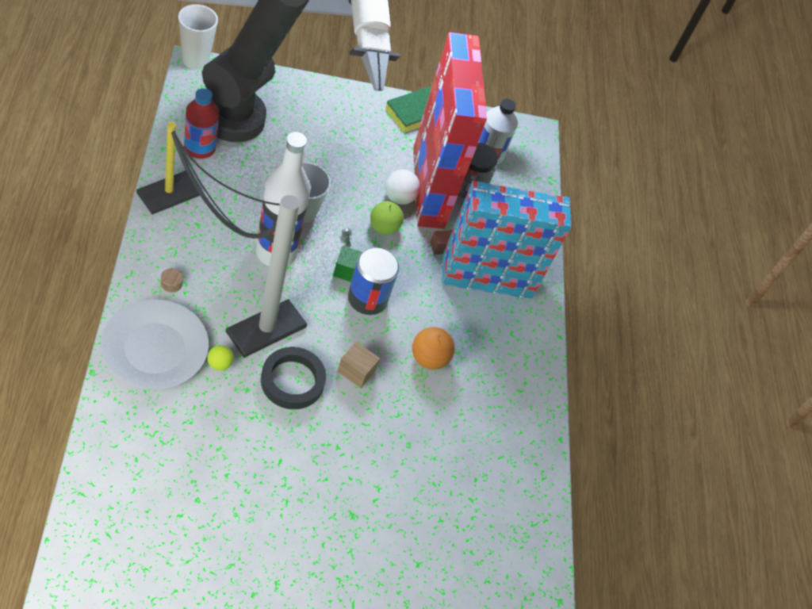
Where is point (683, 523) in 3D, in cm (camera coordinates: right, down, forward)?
(66.8, 52.8, 255.8)

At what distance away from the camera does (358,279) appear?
1.837m

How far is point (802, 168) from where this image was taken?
11.018 feet

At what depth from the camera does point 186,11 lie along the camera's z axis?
82.18 inches

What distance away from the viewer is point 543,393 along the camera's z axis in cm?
188.7

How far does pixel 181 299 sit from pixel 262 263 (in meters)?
0.165

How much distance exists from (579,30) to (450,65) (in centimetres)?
177.7

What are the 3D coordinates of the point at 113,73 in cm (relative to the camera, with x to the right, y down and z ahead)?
(-82.0, -64.9, 298.1)

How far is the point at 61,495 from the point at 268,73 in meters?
0.859

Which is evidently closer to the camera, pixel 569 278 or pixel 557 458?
pixel 557 458

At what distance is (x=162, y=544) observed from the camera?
5.233 feet

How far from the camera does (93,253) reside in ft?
8.652

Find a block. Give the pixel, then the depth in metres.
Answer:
(346, 263), 1.903 metres

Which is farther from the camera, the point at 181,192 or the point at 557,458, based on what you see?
the point at 181,192

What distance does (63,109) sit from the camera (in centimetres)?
287.3

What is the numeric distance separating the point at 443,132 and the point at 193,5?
1.965 feet

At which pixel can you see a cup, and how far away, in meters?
(197,35), 2.060 meters

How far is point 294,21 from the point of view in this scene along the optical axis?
181.0 centimetres

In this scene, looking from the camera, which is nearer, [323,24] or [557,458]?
[557,458]
